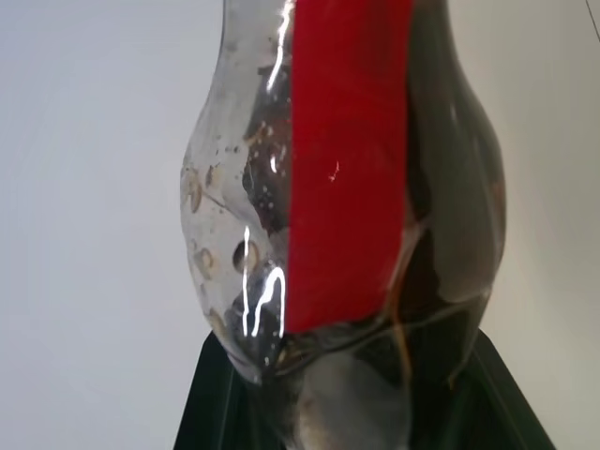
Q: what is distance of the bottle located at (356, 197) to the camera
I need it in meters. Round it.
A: It's about 0.05 meters away.
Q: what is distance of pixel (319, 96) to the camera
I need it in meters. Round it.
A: It's about 0.05 meters away.
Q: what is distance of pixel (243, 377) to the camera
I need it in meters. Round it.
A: It's about 0.06 meters away.
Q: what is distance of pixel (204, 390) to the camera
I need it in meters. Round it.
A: It's about 0.06 meters away.
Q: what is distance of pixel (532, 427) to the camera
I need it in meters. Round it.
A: It's about 0.06 meters away.
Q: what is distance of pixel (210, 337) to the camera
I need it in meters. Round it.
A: It's about 0.07 meters away.
